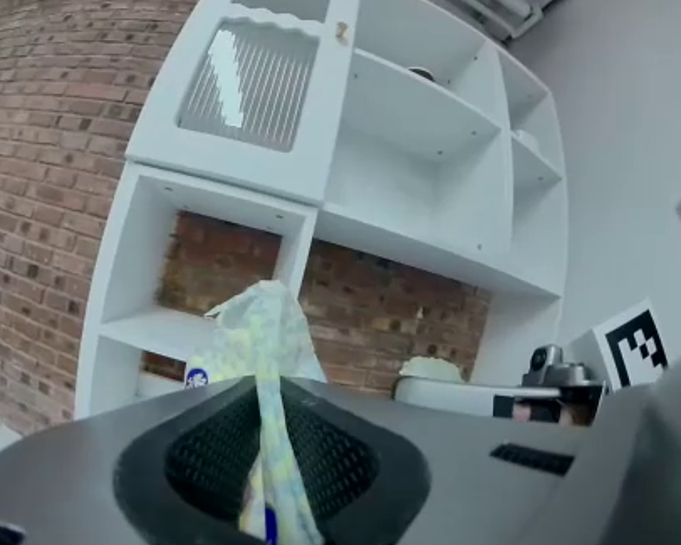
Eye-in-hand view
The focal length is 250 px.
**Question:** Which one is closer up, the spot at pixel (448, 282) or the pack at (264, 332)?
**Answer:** the pack at (264, 332)

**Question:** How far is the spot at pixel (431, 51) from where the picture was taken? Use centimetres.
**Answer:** 62.6cm

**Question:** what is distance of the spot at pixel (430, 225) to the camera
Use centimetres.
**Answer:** 73.9cm

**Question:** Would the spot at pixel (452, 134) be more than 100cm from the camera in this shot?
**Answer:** no

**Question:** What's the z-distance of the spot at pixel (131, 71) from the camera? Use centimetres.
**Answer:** 46.4cm

